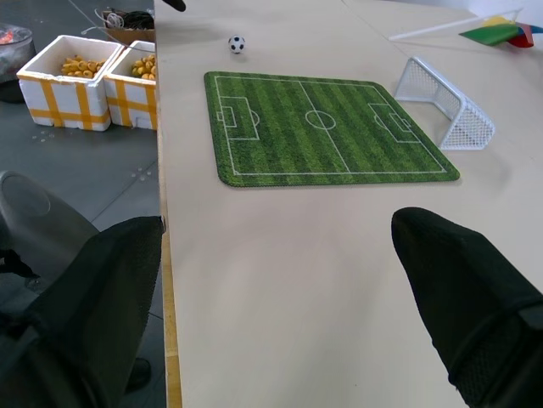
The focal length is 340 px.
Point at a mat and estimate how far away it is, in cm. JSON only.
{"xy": [322, 129], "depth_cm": 34.0}
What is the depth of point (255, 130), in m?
0.320
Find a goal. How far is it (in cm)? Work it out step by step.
Position in the image: (445, 104)
Opposite edges: (400, 76), (484, 148)
Size in pixels = sqrt((484 - 400)^2 + (148 - 76)^2) = 111 px
Real size: about 12.7 cm
Distance from the camera = focal length * real size / size in pixels = 340 * 12.7 / 111 = 38.9 cm
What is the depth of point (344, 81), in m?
0.431
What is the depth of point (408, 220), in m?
0.091
